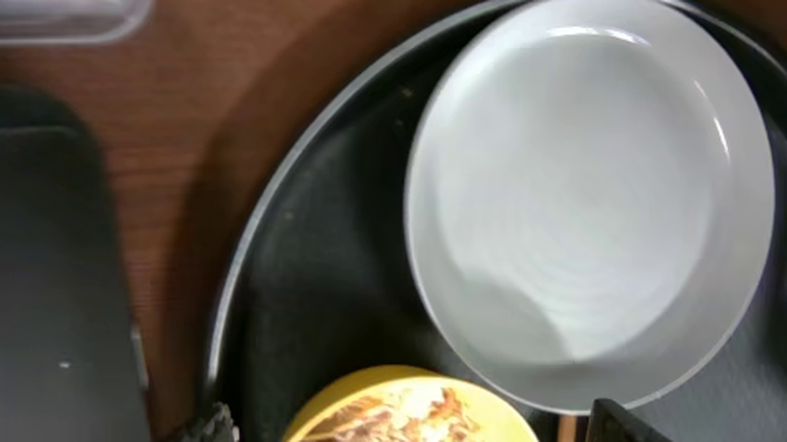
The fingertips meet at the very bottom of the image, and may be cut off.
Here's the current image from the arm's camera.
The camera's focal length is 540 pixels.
Ignoring sideways offset, the black tray at 320,314 is ahead of the fingertips along the tool axis by 12.5 cm.
Laterally, the black tray at 320,314 lies away from the gripper tips by 4.1 cm left.
